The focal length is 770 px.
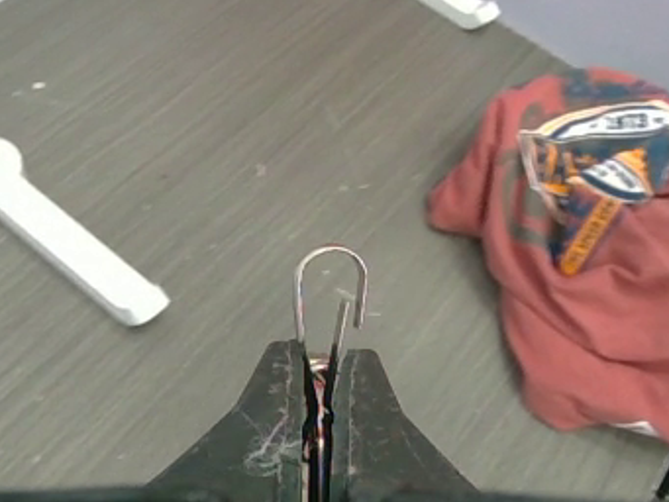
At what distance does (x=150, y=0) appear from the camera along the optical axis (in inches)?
29.67

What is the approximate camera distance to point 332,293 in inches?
23.57

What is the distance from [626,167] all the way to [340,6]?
1.128 ft

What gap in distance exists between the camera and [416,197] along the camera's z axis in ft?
2.18

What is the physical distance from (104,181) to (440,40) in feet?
1.22

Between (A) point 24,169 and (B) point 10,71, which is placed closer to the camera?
(A) point 24,169

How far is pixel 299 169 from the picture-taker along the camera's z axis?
0.66m

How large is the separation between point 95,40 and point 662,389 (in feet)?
1.86

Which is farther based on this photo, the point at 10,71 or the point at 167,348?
the point at 10,71

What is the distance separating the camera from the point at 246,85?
0.71 meters

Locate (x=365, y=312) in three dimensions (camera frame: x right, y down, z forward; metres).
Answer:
(0.024, 0.048, 0.595)

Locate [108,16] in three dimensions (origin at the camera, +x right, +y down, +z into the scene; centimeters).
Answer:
(-21.5, -22.3, 73.3)

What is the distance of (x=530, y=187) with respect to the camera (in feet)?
2.02

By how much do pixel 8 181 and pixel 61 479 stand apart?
23.1cm

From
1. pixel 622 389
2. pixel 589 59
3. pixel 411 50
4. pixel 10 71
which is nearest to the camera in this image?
pixel 622 389

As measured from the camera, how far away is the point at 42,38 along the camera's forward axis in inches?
27.68

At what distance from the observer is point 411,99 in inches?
28.84

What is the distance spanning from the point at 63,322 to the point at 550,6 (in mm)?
599

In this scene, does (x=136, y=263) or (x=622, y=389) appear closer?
(x=622, y=389)

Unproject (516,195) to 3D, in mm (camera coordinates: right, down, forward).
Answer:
(144, -44, 612)

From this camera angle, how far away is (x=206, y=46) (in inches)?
28.72

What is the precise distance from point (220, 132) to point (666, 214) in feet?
1.22

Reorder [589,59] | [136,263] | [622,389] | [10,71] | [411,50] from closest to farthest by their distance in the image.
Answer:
1. [622,389]
2. [136,263]
3. [10,71]
4. [411,50]
5. [589,59]
